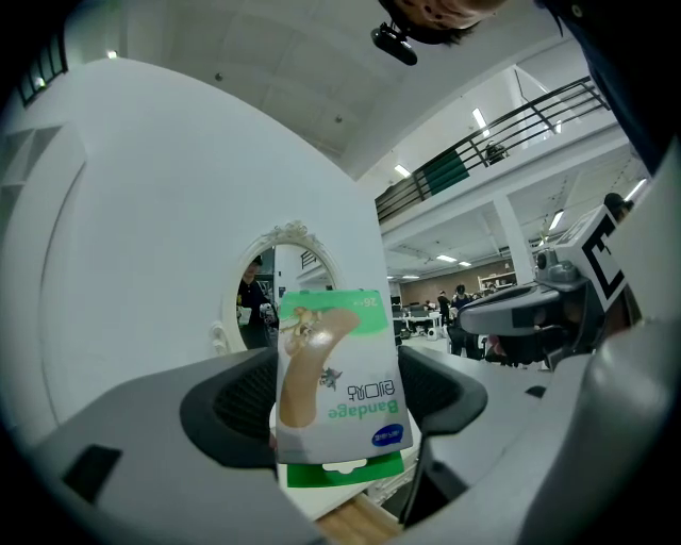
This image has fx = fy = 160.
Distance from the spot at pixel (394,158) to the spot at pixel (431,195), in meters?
Somewhere around 2.599 meters.

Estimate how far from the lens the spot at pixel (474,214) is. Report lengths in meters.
Around 2.412 meters.

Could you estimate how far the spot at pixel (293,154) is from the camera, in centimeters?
The depth is 83.8 centimeters.

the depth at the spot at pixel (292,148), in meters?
About 0.843 meters from the camera.

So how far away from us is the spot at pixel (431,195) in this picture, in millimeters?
About 2792 millimeters.

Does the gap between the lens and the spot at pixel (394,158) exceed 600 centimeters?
No.

